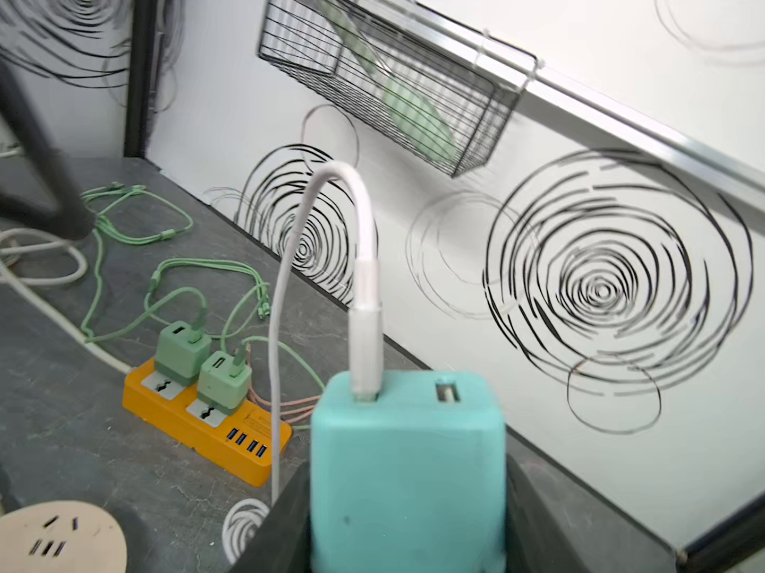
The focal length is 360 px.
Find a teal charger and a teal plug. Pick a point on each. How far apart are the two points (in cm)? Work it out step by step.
Teal charger: pixel (409, 497), depth ≈ 6.9 cm
Teal plug: pixel (183, 347), depth ≈ 33.3 cm
Difference across the image ≈ 20.9 cm
Depth difference = 33.3 − 6.9 = 26.4 cm
Total distance = √(difference across the image² + depth difference²) = √(20.9² + 26.4²) = 33.7 cm
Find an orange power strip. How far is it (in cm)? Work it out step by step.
Location: (229, 440)
Opposite edges: (132, 371), (270, 455)
Span in pixels = √((270 − 132)² + (455 − 371)²) = 162 px
Real span ≈ 15.3 cm
Distance from the camera = focal length × real span ÷ span in pixels = 360 × 15.3 ÷ 162 = 34.0 cm
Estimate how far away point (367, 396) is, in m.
0.074
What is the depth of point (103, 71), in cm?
65.9
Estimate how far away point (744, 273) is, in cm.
42.2
